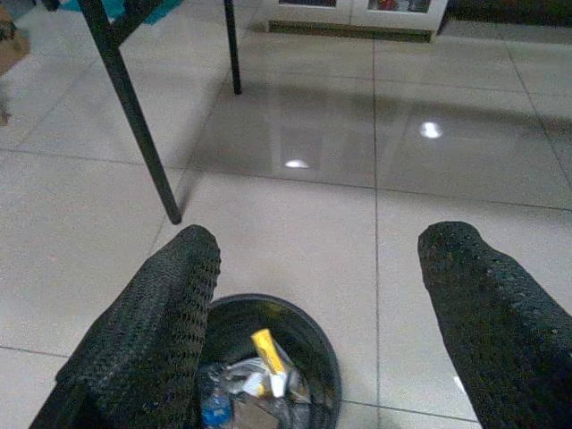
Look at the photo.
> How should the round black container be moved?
Keep it upright so nothing spills
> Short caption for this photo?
Gripper above a bin on a tiled floor
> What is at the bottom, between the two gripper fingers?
A black bin with trash in it
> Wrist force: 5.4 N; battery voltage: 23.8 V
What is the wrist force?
5.4 N
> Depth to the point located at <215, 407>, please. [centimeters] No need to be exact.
I'd estimate 58 cm.
